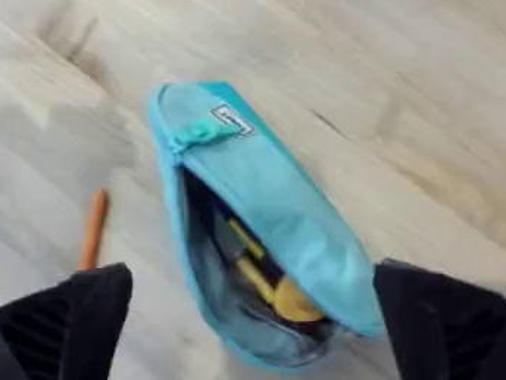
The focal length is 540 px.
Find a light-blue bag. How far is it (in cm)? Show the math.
Pixel: (218, 143)
Edge pixels: (178, 84), (321, 353)
Apparent size = √((321 - 178)² + (353 - 84)²) = 305 px
Real size ≈ 21.9 cm
Distance = focal length · real size / apparent size = 540 · 21.9 / 305 = 38.8 cm
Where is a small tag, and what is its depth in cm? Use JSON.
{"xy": [224, 112], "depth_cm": 39.4}
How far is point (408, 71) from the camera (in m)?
0.430
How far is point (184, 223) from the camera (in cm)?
35.0
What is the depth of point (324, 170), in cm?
43.2
